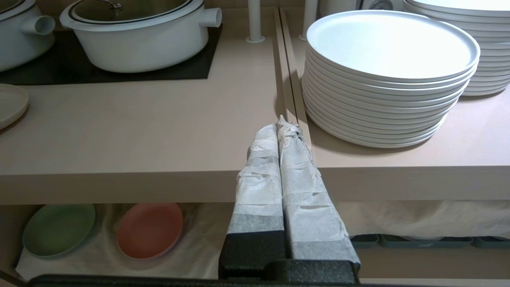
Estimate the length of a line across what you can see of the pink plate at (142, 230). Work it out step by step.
Real size ≈ 19.6 cm
Edge pixels: (117, 231), (182, 230)
Size in pixels = √((182 - 117)² + (231 - 230)²) = 65 px
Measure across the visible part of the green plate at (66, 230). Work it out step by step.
Real size ≈ 20.0 cm
Edge pixels: (23, 231), (93, 230)
Size in pixels = √((93 - 23)² + (231 - 230)²) = 70 px
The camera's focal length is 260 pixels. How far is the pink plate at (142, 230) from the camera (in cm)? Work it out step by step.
Distance = focal length · real size / size in pixels = 260 · 19.6 / 65 = 78.4 cm
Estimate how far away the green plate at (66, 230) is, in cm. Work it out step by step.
Distance = focal length · real size / size in pixels = 260 · 20.0 / 70 = 74.3 cm
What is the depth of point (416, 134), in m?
0.373
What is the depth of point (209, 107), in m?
0.495
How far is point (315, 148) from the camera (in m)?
0.388
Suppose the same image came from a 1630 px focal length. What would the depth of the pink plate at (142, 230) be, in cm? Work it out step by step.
Distance = focal length · real size / size in pixels = 1630 · 19.6 / 65 = 491.5 cm
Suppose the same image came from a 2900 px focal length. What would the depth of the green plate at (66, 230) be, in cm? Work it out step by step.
Distance = focal length · real size / size in pixels = 2900 · 20.0 / 70 = 828.6 cm
